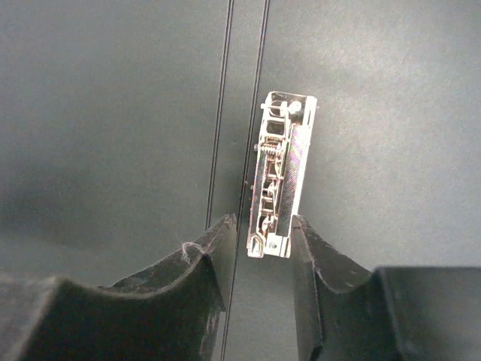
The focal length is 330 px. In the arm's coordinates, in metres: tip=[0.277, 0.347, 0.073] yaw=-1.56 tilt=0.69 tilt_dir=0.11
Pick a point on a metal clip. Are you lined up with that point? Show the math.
Metal clip: pixel (289, 108)
Spot straight below the gripper: (270, 198)
Gap right in the image ≈ 0.012 m
Gap up in the image ≈ 0.053 m
Image right, in the arm's axes = (cos(yaw), sin(yaw)) = (cos(-1.56), sin(-1.56)) = (0.011, -1.000)
Image up, in the arm's axes = (-sin(yaw), cos(yaw)) = (1.000, 0.011)
Move = gap right * image right + gap up * image up = 0.012 * (0.011, -1.000) + 0.053 * (1.000, 0.011) = (0.053, -0.011) m
Goal = tip + move = (0.277, 0.347) + (0.053, -0.011) = (0.330, 0.336) m
Distance to move = sqrt(0.053^2 + (-0.011)^2) = 0.054 m
Lined up (within 0.02 m)? 0.054 >= 0.02, so no
